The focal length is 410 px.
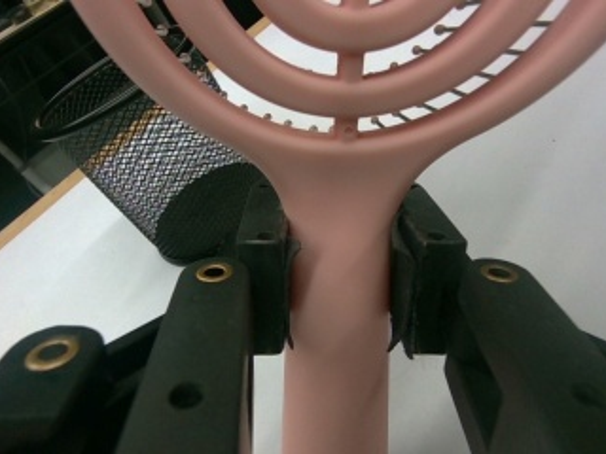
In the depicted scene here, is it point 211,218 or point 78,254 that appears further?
point 78,254

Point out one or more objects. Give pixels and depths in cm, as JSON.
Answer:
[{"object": "handle", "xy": [339, 284], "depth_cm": 8.9}]

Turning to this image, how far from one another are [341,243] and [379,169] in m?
0.017

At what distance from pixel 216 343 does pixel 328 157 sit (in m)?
0.040

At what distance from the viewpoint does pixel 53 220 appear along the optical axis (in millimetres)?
355

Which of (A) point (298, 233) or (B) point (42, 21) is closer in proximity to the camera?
(A) point (298, 233)

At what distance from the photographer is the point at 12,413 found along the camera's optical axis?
5.1cm

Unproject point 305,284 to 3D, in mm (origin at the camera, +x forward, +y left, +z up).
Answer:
(91, -1, -13)

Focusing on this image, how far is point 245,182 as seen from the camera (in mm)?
227

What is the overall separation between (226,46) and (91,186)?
353 mm

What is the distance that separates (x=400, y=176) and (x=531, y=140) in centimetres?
15.4

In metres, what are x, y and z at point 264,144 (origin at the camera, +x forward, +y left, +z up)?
(0.078, 0.007, 0.016)

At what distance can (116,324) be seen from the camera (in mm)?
228

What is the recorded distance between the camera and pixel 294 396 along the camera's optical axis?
0.307ft

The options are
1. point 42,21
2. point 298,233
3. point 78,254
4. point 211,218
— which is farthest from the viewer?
point 42,21

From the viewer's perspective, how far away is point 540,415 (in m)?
0.049

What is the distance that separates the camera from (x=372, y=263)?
0.089 metres

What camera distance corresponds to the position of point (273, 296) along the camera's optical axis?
0.083 m
